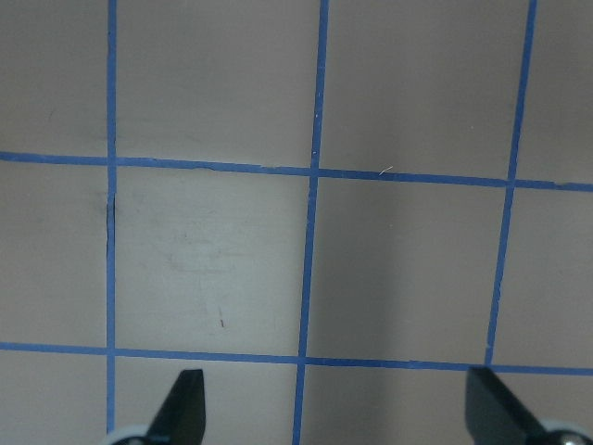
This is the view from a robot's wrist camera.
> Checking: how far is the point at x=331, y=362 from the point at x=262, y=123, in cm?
30.8 centimetres
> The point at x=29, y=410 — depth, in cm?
54.4 centimetres
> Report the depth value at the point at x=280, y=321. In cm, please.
53.7 centimetres
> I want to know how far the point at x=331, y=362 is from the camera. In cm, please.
54.6 centimetres
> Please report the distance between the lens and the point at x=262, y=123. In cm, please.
50.6 centimetres
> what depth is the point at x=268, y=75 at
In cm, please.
49.9 centimetres
